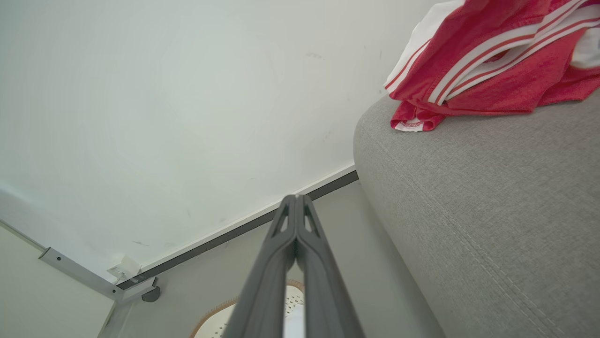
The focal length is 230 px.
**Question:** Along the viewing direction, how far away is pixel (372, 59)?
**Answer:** 59.8 cm

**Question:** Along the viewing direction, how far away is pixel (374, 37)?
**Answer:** 56.8 cm

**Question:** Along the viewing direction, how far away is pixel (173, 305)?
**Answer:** 80.5 cm

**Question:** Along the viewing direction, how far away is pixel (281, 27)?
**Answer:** 54.2 cm

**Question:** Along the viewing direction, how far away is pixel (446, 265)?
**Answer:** 21.7 cm

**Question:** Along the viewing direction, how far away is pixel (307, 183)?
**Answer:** 80.2 cm

